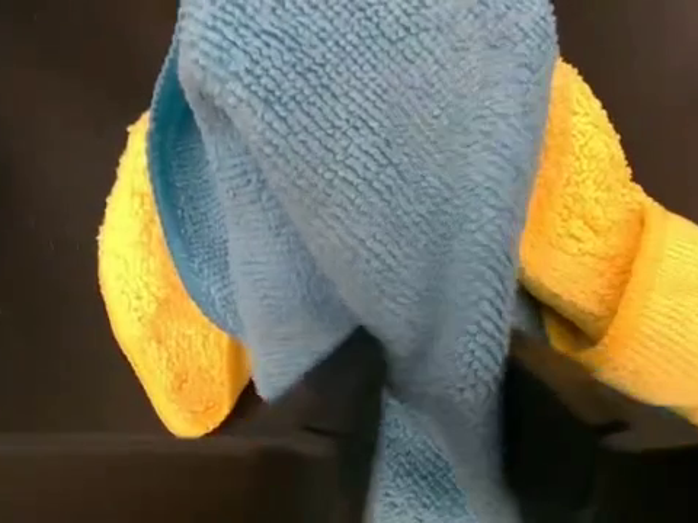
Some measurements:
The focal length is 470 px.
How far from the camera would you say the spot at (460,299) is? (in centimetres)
about 8.2 cm
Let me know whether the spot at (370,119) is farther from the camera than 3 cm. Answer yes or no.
yes
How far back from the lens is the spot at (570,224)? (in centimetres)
about 10.4 cm
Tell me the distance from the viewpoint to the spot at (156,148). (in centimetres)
about 11.4 cm
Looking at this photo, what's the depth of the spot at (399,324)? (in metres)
about 0.086 m
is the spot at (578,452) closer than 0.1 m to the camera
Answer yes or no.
yes
